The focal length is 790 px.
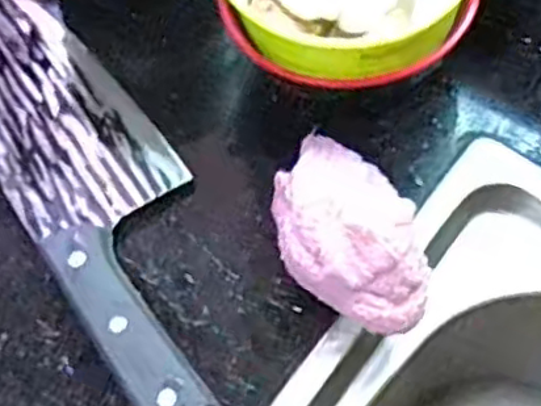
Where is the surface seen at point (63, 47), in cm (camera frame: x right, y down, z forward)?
(-11.2, -8.6, 45.4)

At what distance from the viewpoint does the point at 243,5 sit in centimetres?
37.3

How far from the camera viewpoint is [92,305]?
36.2 cm

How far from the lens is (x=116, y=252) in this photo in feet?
1.27

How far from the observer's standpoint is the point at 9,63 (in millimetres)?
450

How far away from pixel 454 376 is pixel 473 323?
0.123 ft

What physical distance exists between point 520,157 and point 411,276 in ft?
0.34

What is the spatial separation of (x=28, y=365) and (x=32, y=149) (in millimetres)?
111

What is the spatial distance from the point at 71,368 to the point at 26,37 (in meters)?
0.19

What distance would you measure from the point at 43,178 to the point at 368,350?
0.606ft

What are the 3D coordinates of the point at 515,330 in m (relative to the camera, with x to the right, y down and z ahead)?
(0.166, 0.086, 0.515)

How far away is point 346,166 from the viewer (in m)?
0.36

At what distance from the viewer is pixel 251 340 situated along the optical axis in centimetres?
36.9

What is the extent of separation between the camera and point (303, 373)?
356 mm

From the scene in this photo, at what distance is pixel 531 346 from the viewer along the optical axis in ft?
1.68

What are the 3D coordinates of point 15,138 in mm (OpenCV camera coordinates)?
(-130, -33, 425)

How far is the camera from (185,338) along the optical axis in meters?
0.37
